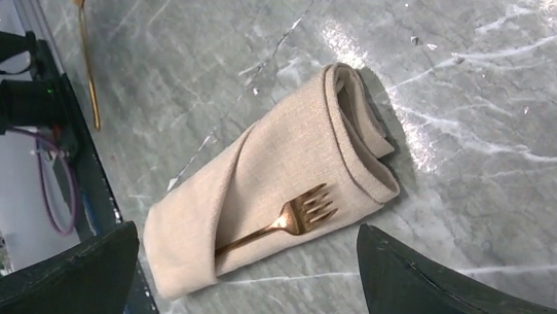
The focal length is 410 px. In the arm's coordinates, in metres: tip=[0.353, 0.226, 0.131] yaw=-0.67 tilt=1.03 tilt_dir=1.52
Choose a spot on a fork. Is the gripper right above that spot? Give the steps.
Fork: at (307, 211)
Going straight down, the gripper lands at: (380, 204)
Gap right in the picture ≈ -0.050 m
Gap up in the picture ≈ -0.010 m
Picture right, in the arm's axes = (cos(yaw), sin(yaw)) = (cos(-0.67), sin(-0.67)) = (0.784, -0.621)
Picture up, in the arm's axes = (-sin(yaw), cos(yaw)) = (0.621, 0.784)
Move = gap right × picture right + gap up × picture up = -0.050 × (0.784, -0.621) + (-0.010) × (0.621, 0.784) = (-0.045, 0.023) m
New position = tip + move = (0.353, 0.226) + (-0.045, 0.023) = (0.308, 0.249) m
Length of the move = √((-0.045)² + 0.023²) = 0.051 m
Lined up (within 0.02 m)? 0.051 ≥ 0.02, so no
